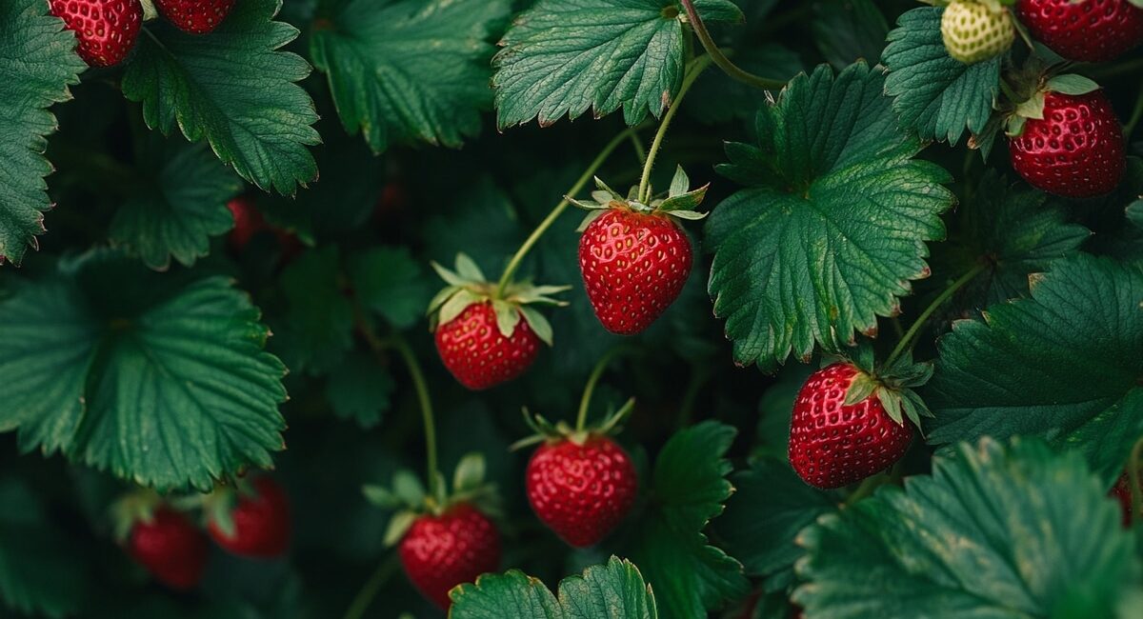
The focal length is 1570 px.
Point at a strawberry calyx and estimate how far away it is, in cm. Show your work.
Position in the image: (491, 292)
Edges: (441, 289), (566, 304)
Span in the image = √((566 − 441)² + (304 − 289)²) = 126 px
Actual span ≈ 3.2 cm
Depth = focal length × actual span / span in the image = 1570 × 3.2 / 126 = 39.9 cm
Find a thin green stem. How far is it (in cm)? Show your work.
Position in the image: (560, 209)
Edges: (496, 296), (629, 127)
Span in the image = √((629 − 496)² + (296 − 127)²) = 215 px
Actual span ≈ 5.3 cm
Depth = focal length × actual span / span in the image = 1570 × 5.3 / 215 = 38.7 cm
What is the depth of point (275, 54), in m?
0.377
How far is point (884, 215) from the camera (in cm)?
35.0
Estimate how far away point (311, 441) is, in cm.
50.2
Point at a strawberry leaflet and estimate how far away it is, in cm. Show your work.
Position in the image: (821, 221)
Edges: (764, 369), (878, 72)
Span in the image = √((878 − 764)² + (369 − 72)²) = 318 px
Actual span ≈ 7.3 cm
Depth = focal length × actual span / span in the image = 1570 × 7.3 / 318 = 36.0 cm
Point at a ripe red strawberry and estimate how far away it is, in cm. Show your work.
Position in the image: (841, 431)
Edges: (799, 391), (882, 469)
Span in the image = √((882 − 799)² + (469 − 391)²) = 114 px
Actual span ≈ 2.6 cm
Depth = focal length × actual span / span in the image = 1570 × 2.6 / 114 = 35.8 cm
